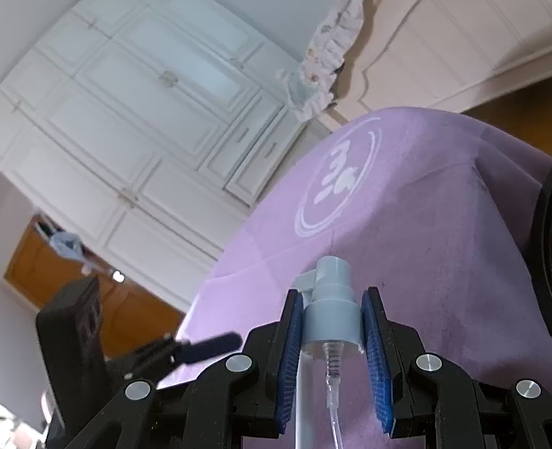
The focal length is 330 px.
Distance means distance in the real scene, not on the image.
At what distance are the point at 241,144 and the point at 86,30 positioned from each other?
167.8 centimetres

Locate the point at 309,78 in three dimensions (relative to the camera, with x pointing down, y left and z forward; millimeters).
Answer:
(-539, -112, 1129)

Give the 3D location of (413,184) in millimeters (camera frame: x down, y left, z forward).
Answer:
(-27, -91, 204)

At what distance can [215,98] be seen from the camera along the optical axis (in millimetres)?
2368

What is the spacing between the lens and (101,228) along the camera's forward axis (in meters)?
1.99

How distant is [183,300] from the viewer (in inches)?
85.51

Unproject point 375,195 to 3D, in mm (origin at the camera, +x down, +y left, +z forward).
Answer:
(-23, -77, 247)

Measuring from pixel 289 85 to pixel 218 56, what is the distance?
1465mm

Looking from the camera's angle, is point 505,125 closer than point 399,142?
No

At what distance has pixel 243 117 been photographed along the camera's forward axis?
95.74 inches

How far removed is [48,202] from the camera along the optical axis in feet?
6.03

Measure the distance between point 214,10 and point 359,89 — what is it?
204.8cm

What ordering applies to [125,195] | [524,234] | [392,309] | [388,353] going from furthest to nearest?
[125,195] > [524,234] > [392,309] > [388,353]

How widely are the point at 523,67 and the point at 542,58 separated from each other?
73 mm

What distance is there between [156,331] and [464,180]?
3.32 m

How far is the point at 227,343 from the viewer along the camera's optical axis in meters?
0.28

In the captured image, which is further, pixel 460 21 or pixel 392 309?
pixel 460 21

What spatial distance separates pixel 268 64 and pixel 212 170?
104.5 cm

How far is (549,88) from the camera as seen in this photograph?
77.9 cm

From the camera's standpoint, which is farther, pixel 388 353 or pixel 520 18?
pixel 520 18

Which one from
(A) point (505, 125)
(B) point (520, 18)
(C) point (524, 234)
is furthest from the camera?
(A) point (505, 125)

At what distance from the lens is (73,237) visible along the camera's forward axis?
6.116 feet

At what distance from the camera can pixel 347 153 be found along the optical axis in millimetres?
363
